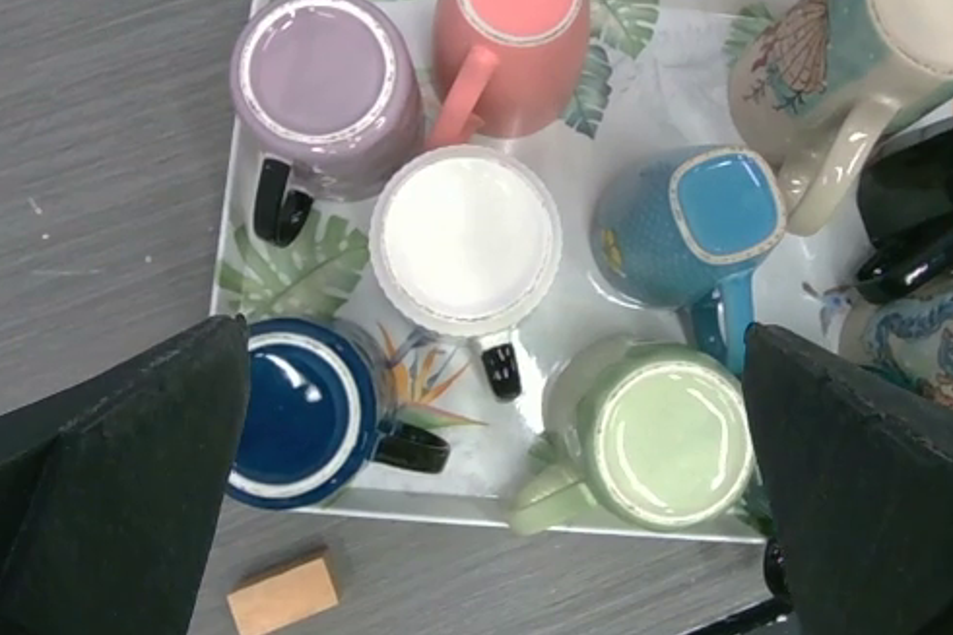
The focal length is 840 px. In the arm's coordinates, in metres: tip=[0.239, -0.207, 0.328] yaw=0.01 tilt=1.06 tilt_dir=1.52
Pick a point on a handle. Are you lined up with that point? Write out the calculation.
Handle: pixel (282, 204)
Spot straight below the gripper: (440, 377)
Error right in the image ≈ -0.079 m
Error up in the image ≈ 0.080 m
Image right, in the arm's axes = (cos(yaw), sin(yaw)) = (cos(0.01), sin(0.01)) = (1.000, 0.010)
Image up, in the arm's axes = (-sin(yaw), cos(yaw)) = (-0.010, 1.000)
Move = error right × image right + error up × image up = -0.079 × (1.000, 0.010) + 0.080 × (-0.010, 1.000) = (-0.080, 0.079) m
Target = tip + move = (0.239, -0.207) + (-0.080, 0.079) = (0.159, -0.128) m
Distance to move = √((-0.080)² + 0.079²) = 0.112 m
Lined up (within 0.02 m)? 0.112 ≥ 0.02, so no
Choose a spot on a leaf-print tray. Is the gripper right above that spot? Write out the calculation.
Leaf-print tray: pixel (670, 32)
Spot straight below the gripper: (440, 377)
Error right in the image ≈ 0.130 m
Error up in the image ≈ 0.198 m
Image right, in the arm's axes = (cos(yaw), sin(yaw)) = (cos(0.01), sin(0.01)) = (1.000, 0.010)
Image up, in the arm's axes = (-sin(yaw), cos(yaw)) = (-0.010, 1.000)
Move = error right × image right + error up × image up = 0.130 × (1.000, 0.010) + 0.198 × (-0.010, 1.000) = (0.128, 0.199) m
Target = tip + move = (0.239, -0.207) + (0.128, 0.199) = (0.367, -0.008) m
Distance to move = √(0.128² + 0.199²) = 0.237 m
Lined up (within 0.02 m)? 0.237 ≥ 0.02, so no
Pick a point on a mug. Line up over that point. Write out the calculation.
Mug: pixel (899, 32)
Spot straight below the gripper: (440, 377)
Error right in the image ≈ 0.184 m
Error up in the image ≈ 0.138 m
Image right, in the arm's axes = (cos(yaw), sin(yaw)) = (cos(0.01), sin(0.01)) = (1.000, 0.010)
Image up, in the arm's axes = (-sin(yaw), cos(yaw)) = (-0.010, 1.000)
Move = error right × image right + error up × image up = 0.184 × (1.000, 0.010) + 0.138 × (-0.010, 1.000) = (0.183, 0.140) m
Target = tip + move = (0.239, -0.207) + (0.183, 0.140) = (0.422, -0.067) m
Distance to move = √(0.183² + 0.140²) = 0.230 m
Lined up to begin with (within 0.02 m)? 0.230 ≥ 0.02, so no
